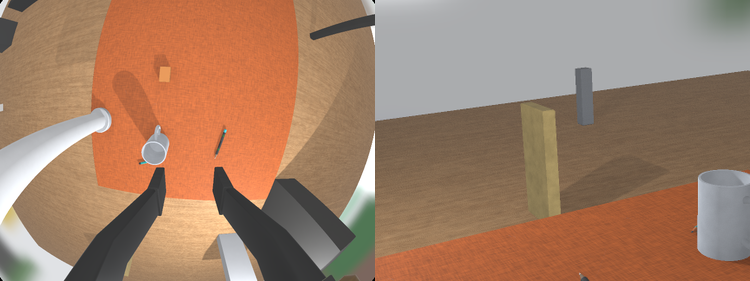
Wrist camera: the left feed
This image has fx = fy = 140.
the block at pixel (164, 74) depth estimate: 409 mm
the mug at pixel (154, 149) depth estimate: 496 mm
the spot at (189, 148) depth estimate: 505 mm
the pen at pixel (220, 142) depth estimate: 494 mm
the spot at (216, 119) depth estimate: 479 mm
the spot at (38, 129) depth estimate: 1025 mm
